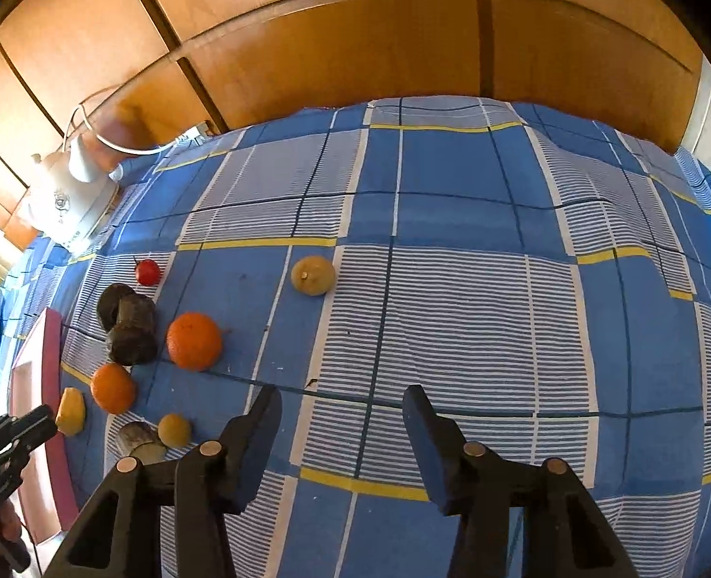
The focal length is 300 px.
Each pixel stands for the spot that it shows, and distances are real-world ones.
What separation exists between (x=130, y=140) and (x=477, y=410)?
63.9 cm

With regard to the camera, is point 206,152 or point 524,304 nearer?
point 524,304

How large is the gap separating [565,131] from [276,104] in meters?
0.372

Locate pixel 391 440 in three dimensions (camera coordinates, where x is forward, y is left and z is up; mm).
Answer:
(140, -20, -79)

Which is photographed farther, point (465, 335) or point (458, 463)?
point (465, 335)

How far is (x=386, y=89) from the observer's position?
317mm

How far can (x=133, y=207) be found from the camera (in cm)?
32.1

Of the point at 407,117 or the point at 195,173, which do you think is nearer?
the point at 407,117

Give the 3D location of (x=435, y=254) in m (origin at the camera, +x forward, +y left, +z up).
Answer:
(0.192, -0.053, 0.024)

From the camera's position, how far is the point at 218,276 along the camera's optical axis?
0.729 ft

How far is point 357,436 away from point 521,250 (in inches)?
6.30

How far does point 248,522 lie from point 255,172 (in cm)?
30.6

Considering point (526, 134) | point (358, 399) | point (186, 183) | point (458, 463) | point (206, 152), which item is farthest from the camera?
point (206, 152)

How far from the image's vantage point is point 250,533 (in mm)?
120

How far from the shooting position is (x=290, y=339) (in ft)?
0.600

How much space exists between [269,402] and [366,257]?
12.8cm

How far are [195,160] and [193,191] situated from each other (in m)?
0.083

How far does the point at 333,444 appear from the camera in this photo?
144 millimetres

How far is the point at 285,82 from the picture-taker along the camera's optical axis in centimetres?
31.7

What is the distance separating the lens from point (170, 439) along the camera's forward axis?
14.3 cm

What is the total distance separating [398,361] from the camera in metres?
0.162

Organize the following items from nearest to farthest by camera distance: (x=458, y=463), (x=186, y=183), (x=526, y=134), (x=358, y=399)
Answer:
(x=458, y=463) < (x=358, y=399) < (x=526, y=134) < (x=186, y=183)

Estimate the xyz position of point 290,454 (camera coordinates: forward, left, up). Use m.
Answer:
(0.145, 0.036, -0.093)
